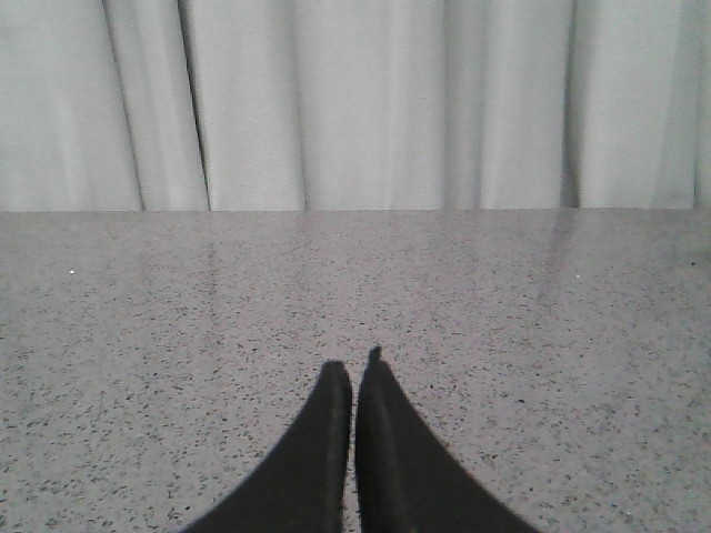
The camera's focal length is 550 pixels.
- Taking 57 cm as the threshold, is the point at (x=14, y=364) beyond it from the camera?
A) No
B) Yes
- A
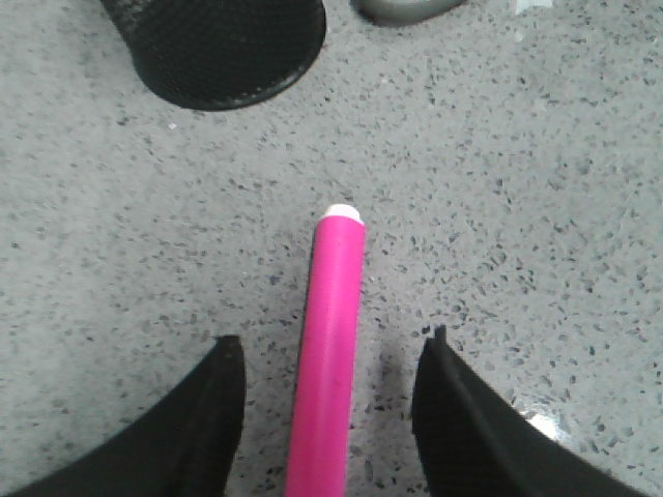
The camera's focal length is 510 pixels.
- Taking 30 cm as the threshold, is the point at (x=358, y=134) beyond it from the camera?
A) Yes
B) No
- B
